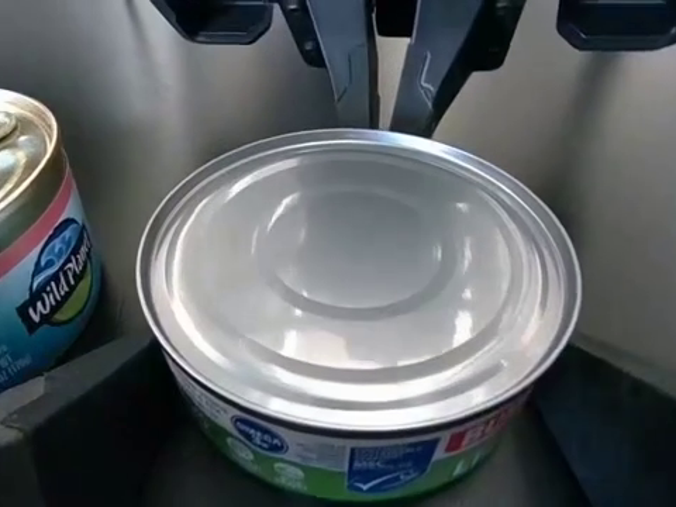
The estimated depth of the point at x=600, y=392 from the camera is 8 centimeters.
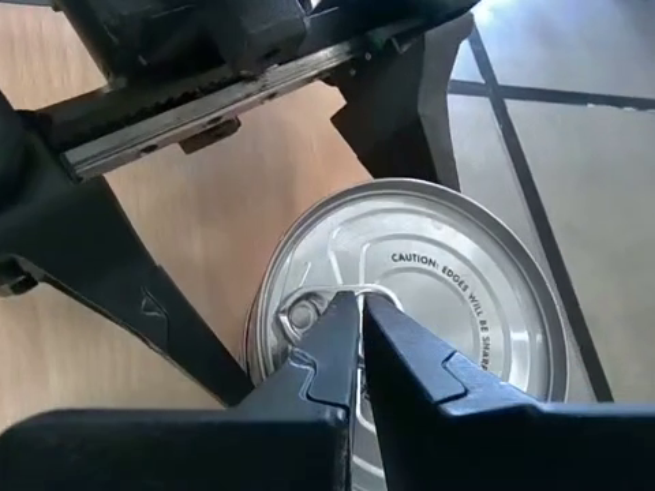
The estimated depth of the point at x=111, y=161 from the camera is 11 centimeters.
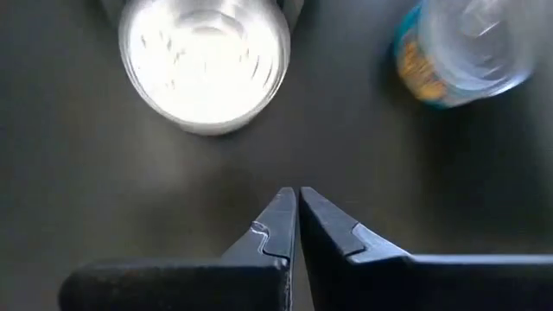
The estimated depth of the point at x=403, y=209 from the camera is 20 centimeters.
